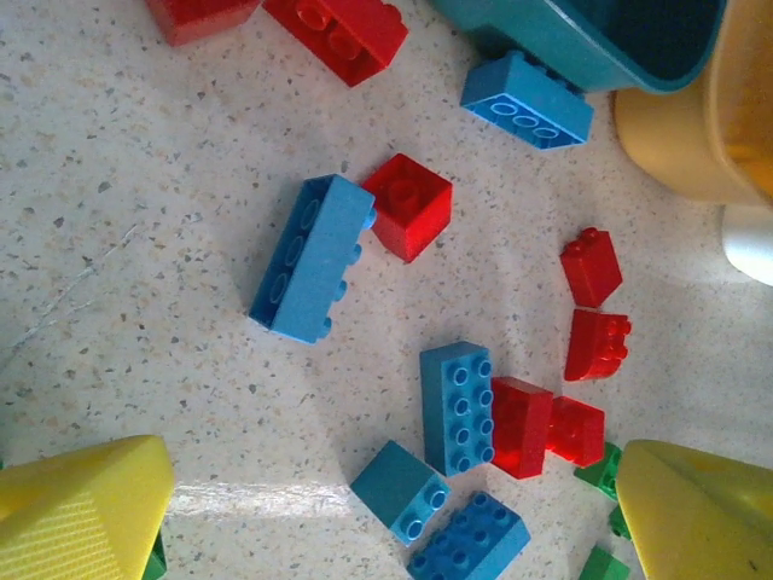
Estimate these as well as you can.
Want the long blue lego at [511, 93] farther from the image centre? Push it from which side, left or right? Left.
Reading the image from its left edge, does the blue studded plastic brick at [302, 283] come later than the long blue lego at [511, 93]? No.
